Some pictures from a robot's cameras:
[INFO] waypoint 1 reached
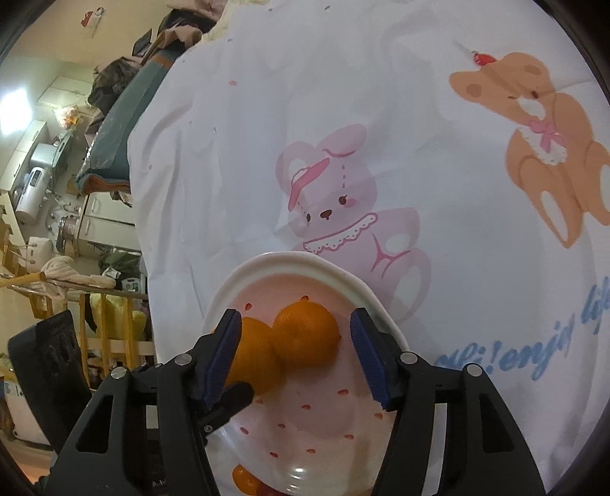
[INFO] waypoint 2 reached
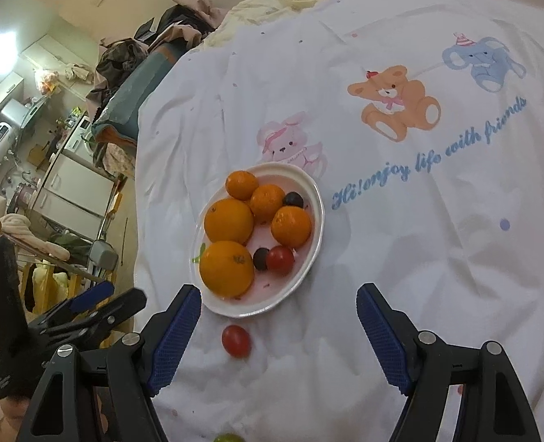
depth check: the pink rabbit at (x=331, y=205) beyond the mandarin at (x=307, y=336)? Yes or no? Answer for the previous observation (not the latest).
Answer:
yes
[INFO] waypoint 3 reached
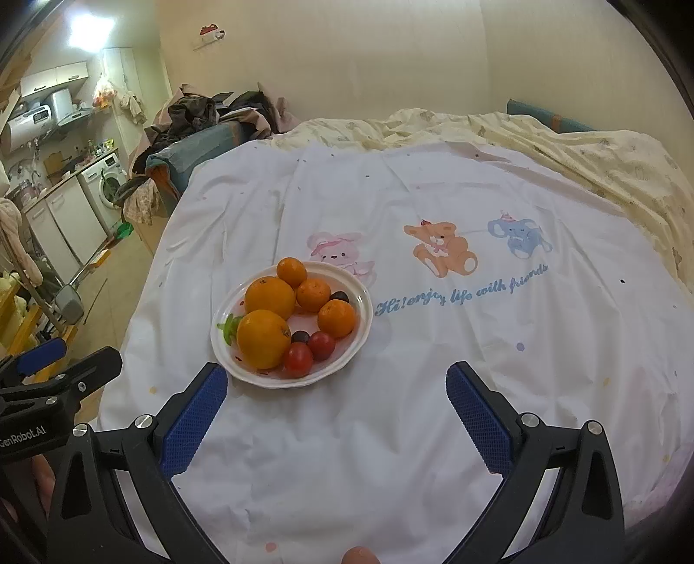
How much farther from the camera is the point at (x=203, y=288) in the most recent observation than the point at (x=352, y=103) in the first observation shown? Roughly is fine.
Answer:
22cm
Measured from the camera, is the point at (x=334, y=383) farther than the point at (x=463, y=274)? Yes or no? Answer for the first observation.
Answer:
yes
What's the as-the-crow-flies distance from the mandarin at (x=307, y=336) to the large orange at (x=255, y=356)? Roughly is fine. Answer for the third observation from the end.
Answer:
4cm
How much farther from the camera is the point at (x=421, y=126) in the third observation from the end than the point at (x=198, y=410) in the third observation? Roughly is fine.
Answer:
3cm
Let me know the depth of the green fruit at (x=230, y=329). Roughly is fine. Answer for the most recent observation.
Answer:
31cm
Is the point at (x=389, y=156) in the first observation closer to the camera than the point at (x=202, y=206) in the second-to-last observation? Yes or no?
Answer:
yes
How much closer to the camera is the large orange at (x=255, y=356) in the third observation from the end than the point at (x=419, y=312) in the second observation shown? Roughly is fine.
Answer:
3cm
